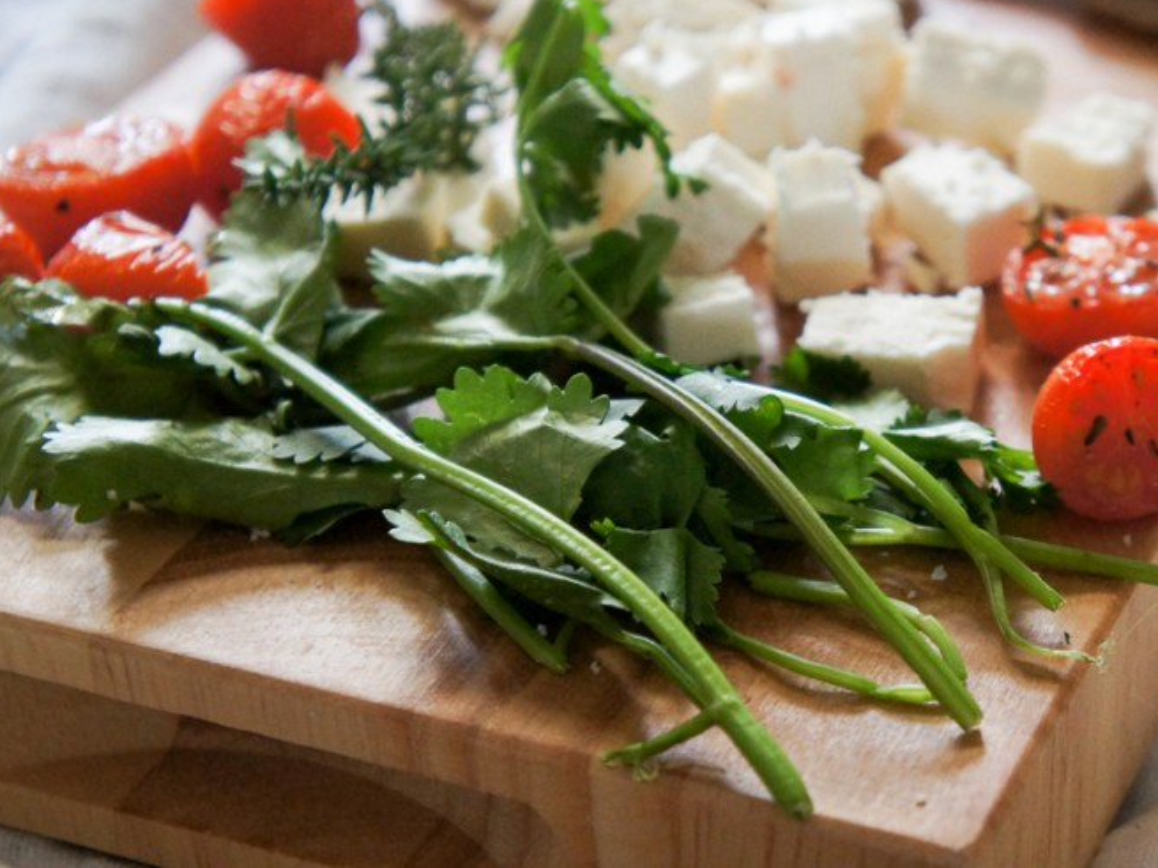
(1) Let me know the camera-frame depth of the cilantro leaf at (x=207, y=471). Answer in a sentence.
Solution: I'd say 0.368 m.
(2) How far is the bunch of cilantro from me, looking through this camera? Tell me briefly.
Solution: Around 0.360 m.
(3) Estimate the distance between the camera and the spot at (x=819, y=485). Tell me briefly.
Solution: Depth: 0.362 m.
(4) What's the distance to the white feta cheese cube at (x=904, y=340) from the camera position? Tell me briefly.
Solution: Approximately 0.395 m.
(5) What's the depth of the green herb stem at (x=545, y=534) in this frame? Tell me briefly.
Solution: 0.348 m from the camera.
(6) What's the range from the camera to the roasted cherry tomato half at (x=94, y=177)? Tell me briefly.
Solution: Looks like 0.422 m.
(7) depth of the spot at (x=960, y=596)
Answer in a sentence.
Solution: The spot at (x=960, y=596) sits about 0.366 m away.
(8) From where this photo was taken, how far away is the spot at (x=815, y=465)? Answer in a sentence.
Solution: The spot at (x=815, y=465) sits about 0.361 m away.
